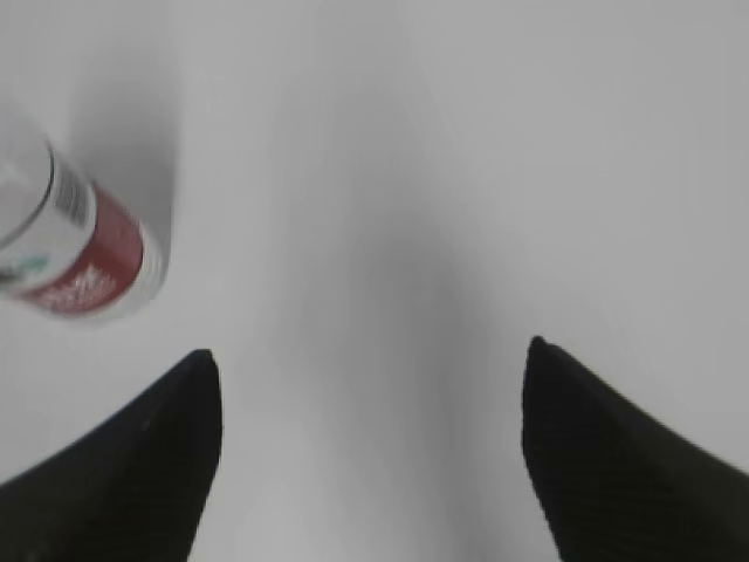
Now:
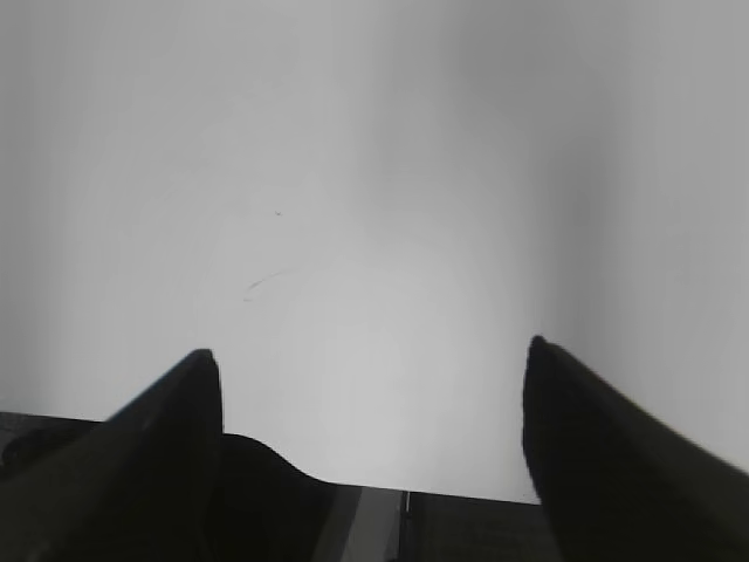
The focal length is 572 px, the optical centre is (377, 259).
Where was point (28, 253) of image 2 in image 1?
out of view
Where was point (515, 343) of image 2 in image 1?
out of view
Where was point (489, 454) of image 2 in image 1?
out of view
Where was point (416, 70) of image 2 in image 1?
[285, 345]
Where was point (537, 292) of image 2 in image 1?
out of view
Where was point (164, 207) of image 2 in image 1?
out of view
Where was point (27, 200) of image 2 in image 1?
out of view
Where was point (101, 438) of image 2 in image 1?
on the gripper
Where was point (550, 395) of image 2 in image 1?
on the gripper
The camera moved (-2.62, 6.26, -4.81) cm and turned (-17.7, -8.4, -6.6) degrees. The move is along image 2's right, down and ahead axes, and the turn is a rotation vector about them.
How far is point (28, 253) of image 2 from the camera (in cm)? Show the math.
Match in image 1: out of view, so can't triangulate
Depth ~ 37.7 cm
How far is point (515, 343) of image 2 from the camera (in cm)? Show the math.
Match in image 1: out of view, so can't triangulate
Depth ~ 34.9 cm
